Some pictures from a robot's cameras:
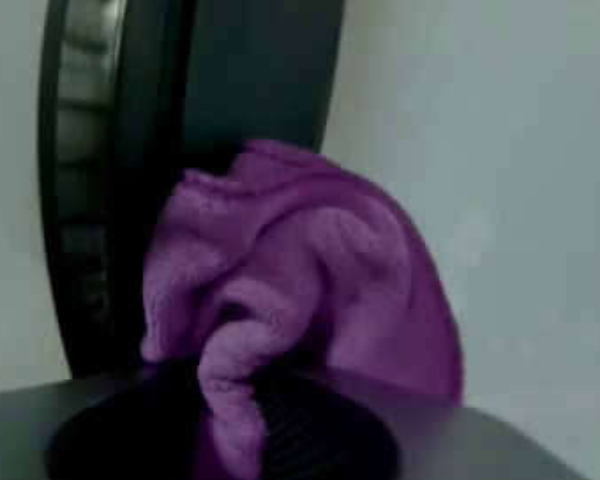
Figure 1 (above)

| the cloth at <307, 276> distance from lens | 4 inches |
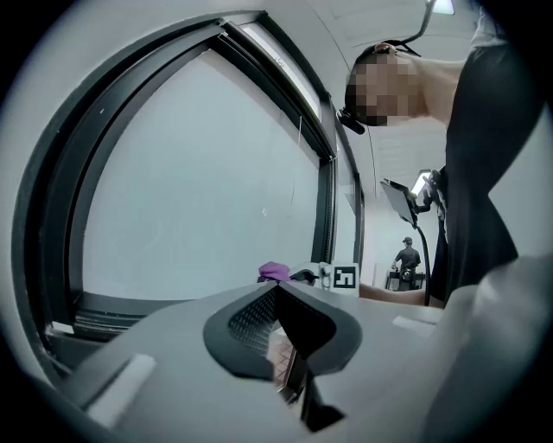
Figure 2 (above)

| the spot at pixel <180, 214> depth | 9 inches |
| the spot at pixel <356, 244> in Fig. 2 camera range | 79 inches |
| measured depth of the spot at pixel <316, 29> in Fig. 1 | 4 inches |
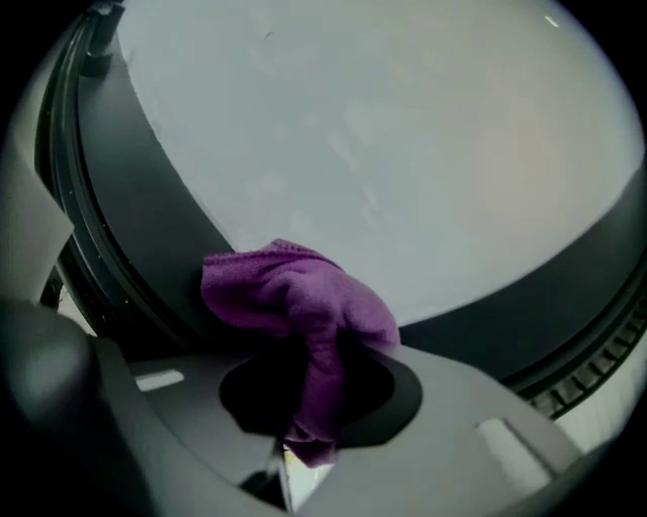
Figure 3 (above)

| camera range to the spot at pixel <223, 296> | 3 inches |
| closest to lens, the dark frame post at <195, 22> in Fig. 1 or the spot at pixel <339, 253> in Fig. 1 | the dark frame post at <195, 22> in Fig. 1 |
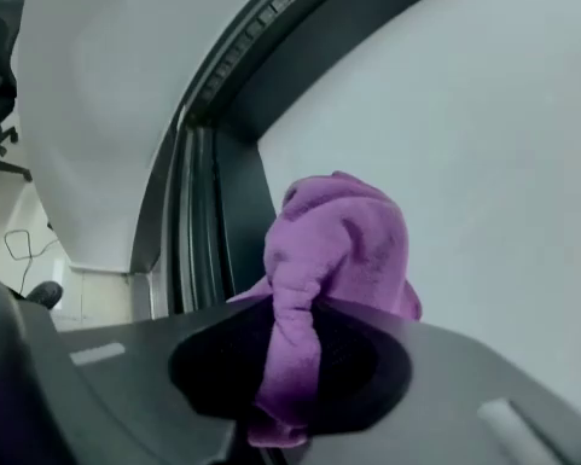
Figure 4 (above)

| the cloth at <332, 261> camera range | 4 inches |
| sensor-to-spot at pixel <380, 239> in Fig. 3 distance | 7 inches |
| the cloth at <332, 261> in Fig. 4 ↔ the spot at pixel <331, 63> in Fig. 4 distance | 7 inches |
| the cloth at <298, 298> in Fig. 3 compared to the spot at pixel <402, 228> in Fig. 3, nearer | the cloth at <298, 298> in Fig. 3 |
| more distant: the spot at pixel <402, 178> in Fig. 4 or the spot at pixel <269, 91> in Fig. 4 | the spot at pixel <269, 91> in Fig. 4 |
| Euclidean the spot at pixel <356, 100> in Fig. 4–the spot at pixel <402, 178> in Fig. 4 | 3 inches |
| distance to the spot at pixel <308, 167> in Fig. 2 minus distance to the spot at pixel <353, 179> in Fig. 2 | -63 inches |
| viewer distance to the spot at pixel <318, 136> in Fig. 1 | 4 inches |
